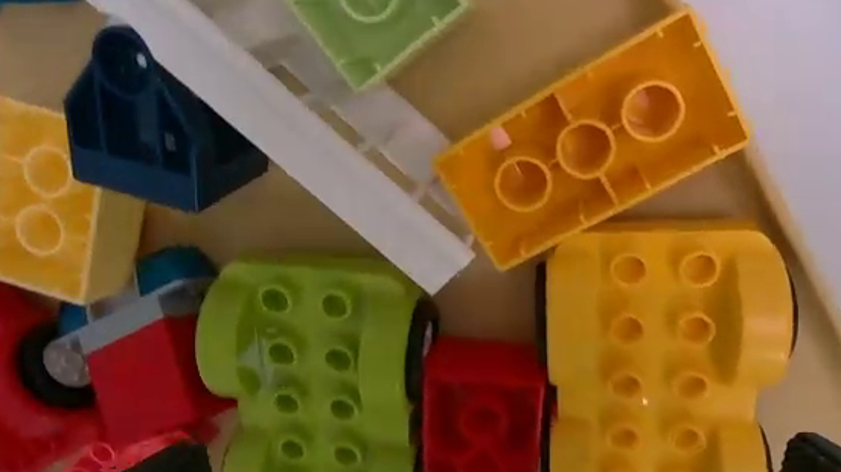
To make the hollow red plastic brick near column 483, row 385 bump the pale yellow studded plastic block near column 66, row 235 by a sideways shove, should the shove go leftward or rightward, as the camera sees it?
leftward
Which side of the pale yellow studded plastic block near column 66, row 235 do I put my fingers on to slide it closer to the gripper, left or right, in the camera view?
left
